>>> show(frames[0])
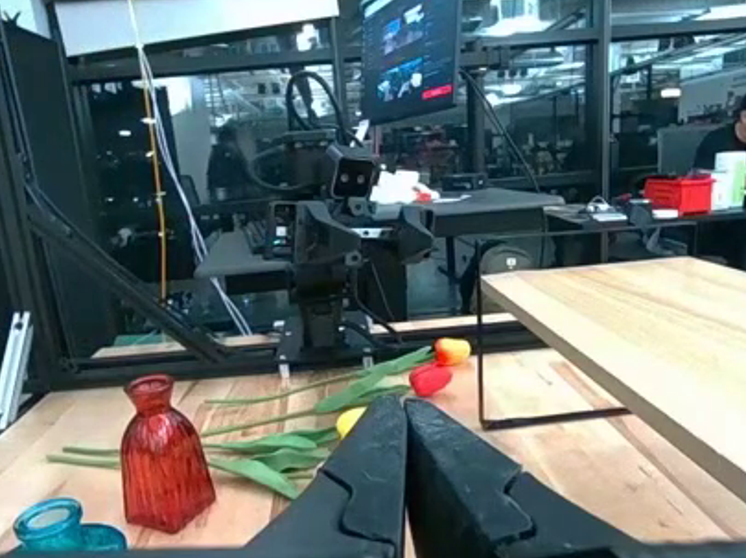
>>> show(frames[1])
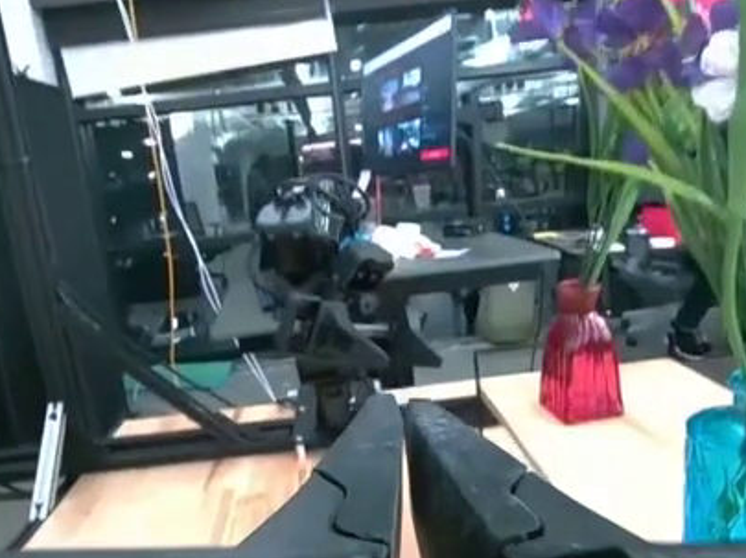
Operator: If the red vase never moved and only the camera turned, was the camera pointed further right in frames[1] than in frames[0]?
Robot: no
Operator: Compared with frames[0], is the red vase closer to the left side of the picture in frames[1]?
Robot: no
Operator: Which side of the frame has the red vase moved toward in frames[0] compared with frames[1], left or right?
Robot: left
